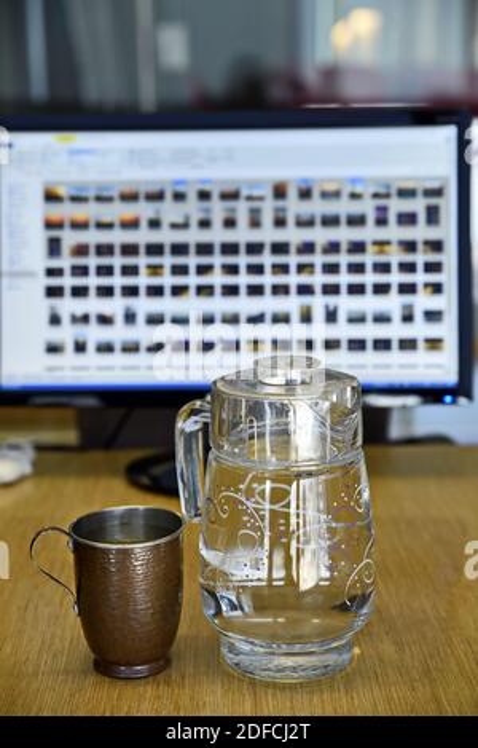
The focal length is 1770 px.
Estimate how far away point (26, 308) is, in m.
1.520
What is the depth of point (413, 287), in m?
1.517
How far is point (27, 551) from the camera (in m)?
1.339
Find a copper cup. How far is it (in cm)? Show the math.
Location: (126, 586)
Opposite edges: (117, 507), (136, 677)
Span in the image = √((136 − 117)² + (677 − 507)²) = 171 px
Physical span ≈ 10.5 cm
Distance = focal length × physical span / span in the image = 1770 × 10.5 / 171 = 108.7 cm
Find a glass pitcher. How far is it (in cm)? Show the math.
Location: (279, 515)
Opposite edges: (266, 359), (295, 678)
Span in the image = √((295 − 266)² + (678 − 359)²) = 320 px
Physical span ≈ 19.7 cm
Distance = focal length × physical span / span in the image = 1770 × 19.7 / 320 = 109.0 cm
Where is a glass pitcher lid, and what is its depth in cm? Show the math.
Location: (286, 412)
Opposite edges: (212, 413), (359, 410)
Span in the image = √((359 − 212)² + (413 − 410)²) = 147 px
Physical span ≈ 9.0 cm
Distance = focal length × physical span / span in the image = 1770 × 9.0 / 147 = 108.4 cm
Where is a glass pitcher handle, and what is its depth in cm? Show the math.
Location: (191, 455)
Opposite edges: (190, 519), (193, 401)
Span in the image = √((193 − 190)² + (519 − 401)²) = 118 px
Physical span ≈ 7.7 cm
Distance = focal length × physical span / span in the image = 1770 × 7.7 / 118 = 115.5 cm
